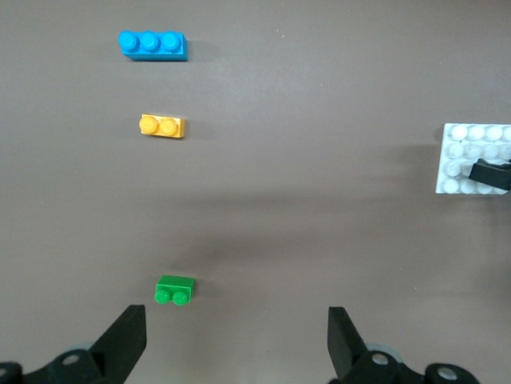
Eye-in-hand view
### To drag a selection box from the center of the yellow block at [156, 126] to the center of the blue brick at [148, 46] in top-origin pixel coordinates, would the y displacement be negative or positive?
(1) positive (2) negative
(2)

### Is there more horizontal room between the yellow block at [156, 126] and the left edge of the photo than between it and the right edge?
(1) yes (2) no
(2)

